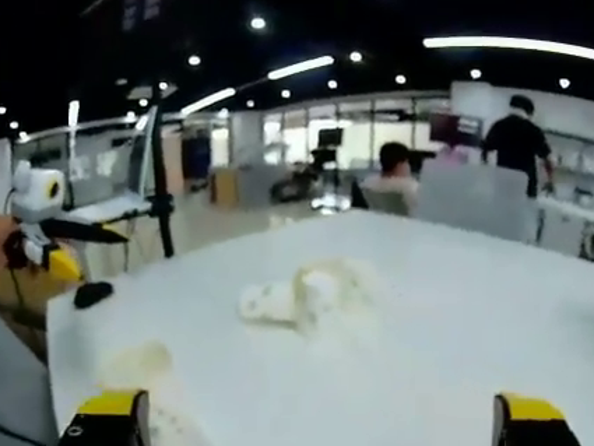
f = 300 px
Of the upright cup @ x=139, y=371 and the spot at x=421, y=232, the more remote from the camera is the spot at x=421, y=232.
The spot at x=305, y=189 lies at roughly 5893 mm from the camera.
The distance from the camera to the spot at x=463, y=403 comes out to 238 mm.
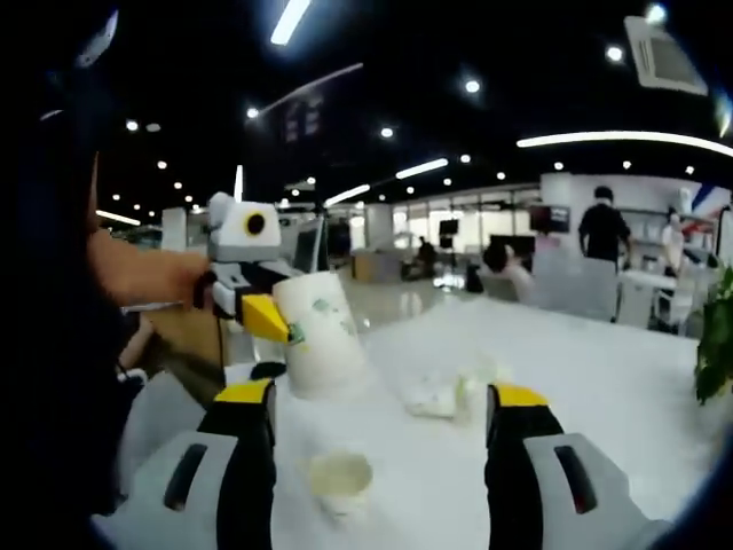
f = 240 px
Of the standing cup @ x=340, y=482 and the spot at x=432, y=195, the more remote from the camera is the spot at x=432, y=195.
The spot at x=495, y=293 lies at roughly 1859 mm from the camera.
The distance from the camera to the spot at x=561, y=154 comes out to 3159 mm.
